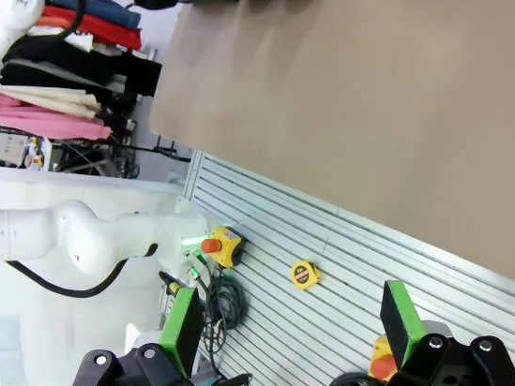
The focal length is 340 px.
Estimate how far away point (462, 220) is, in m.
0.413
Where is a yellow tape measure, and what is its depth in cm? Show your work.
Location: (304, 274)
Opposite edges: (298, 261), (311, 286)
Size in the image = √((311 - 298)² + (286 - 261)²) = 28 px
True size ≈ 5.9 cm
Depth = focal length · true size / size in the image = 340 · 5.9 / 28 = 71.6 cm
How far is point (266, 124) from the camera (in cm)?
63.7
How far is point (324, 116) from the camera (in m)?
0.559
